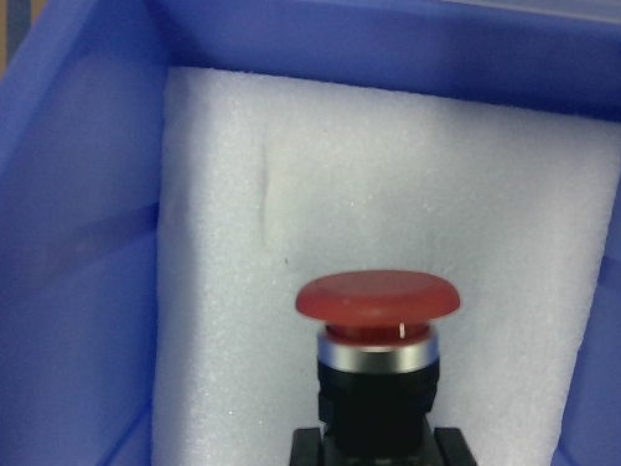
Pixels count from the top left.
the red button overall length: 4.1cm
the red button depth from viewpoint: 13.9cm
